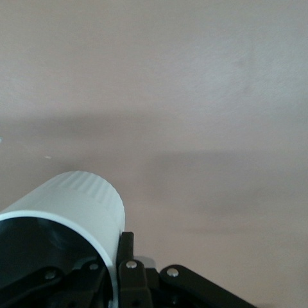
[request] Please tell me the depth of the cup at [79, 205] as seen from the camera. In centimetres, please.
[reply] 14.9
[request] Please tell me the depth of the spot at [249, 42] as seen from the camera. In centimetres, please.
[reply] 29.2
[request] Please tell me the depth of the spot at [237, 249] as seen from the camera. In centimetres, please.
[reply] 35.1
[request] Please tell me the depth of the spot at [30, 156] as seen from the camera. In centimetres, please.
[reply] 31.9
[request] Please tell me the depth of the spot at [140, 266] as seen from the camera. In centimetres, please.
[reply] 11.6
